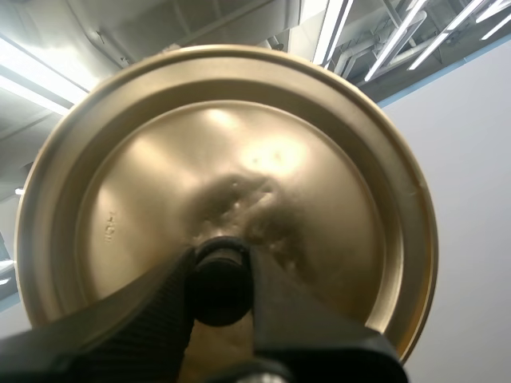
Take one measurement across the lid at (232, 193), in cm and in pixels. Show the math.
Real size ~ 16.5 cm
Opposite edges: (30, 175), (433, 212)
Size in the image = sqrt((433 - 30)**2 + (212 - 175)**2) = 405 px
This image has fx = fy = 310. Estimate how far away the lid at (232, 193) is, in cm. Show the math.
Distance = focal length * real size / size in the image = 310 * 16.5 / 405 = 12.6 cm
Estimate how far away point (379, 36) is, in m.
3.501
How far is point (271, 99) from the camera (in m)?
0.129
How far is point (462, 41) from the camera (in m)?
3.766
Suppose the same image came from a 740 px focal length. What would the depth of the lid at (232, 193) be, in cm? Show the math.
Distance = focal length * real size / size in the image = 740 * 16.5 / 405 = 30.1 cm
